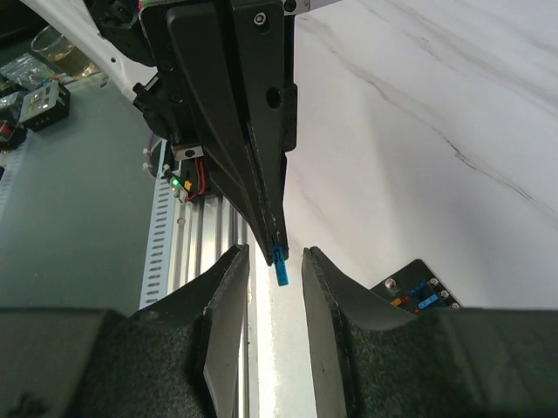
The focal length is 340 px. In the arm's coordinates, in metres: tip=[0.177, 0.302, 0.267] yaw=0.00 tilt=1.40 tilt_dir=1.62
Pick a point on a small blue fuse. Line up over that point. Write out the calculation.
Small blue fuse: pixel (277, 252)
Going straight down, the gripper lands at: (283, 270)
Offset right in the picture ≈ -0.003 m
Offset up in the picture ≈ 0.010 m
Picture right, in the arm's axes = (cos(yaw), sin(yaw)) = (cos(0.00), sin(0.00)) = (1.000, 0.000)
Picture up, in the arm's axes = (-sin(yaw), cos(yaw)) = (0.000, 1.000)
Move = offset right · picture right + offset up · picture up = -0.003 · (1.000, 0.000) + 0.010 · (0.000, 1.000) = (-0.003, 0.010) m
Goal = tip + move = (0.177, 0.302) + (-0.003, 0.010) = (0.174, 0.312) m
Distance to move = √((-0.003)² + 0.010²) = 0.010 m
Lined up to begin with (within 0.02 m)? 0.010 < 0.02, so yes
